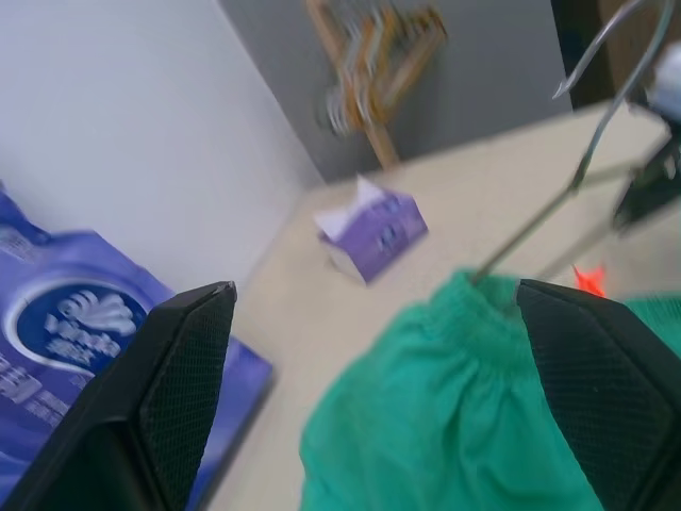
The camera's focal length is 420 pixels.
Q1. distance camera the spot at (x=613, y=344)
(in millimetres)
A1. Looks like 69 mm.

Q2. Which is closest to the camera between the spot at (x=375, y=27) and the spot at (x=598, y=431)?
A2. The spot at (x=598, y=431).

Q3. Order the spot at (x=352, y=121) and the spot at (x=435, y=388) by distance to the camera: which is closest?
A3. the spot at (x=435, y=388)

